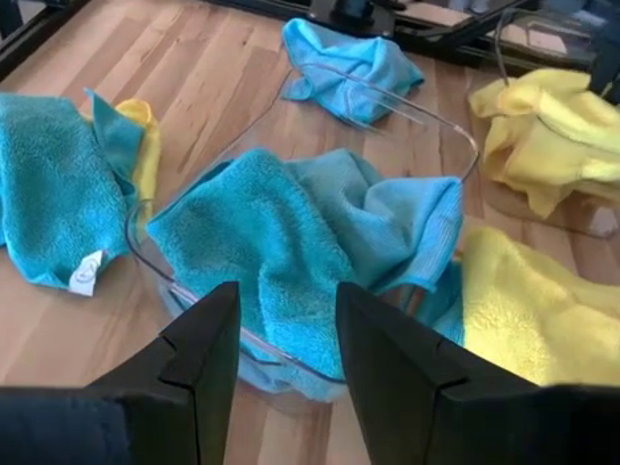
After spinning the image half a turn, is the yellow cloth at (567, 330) on the right-hand side?
A. no
B. yes
A. no

On a round trip from its current spot to the white tag at (81, 283) and back, does the gripper's return leg head left in the camera view?
A. no
B. yes
A. no

Of the two sideways gaps around the teal towel at (21, 186), is the gap to the left border the larger one?
A. yes
B. no
B. no

